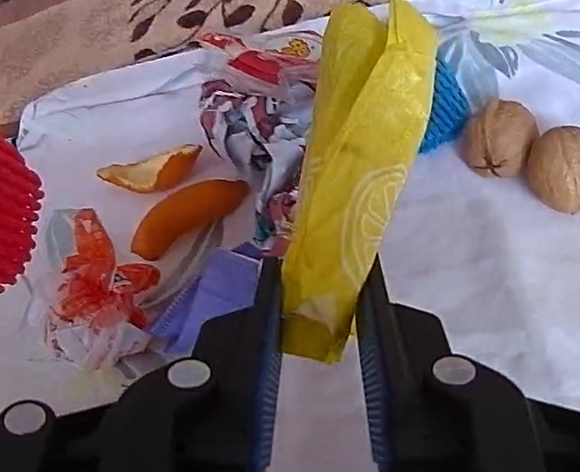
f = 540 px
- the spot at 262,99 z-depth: 256 mm
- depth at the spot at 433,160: 253 mm
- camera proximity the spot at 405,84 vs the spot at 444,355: The spot at 444,355
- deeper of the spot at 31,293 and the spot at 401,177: The spot at 31,293
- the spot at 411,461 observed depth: 72 mm
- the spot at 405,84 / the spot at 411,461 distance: 88 mm
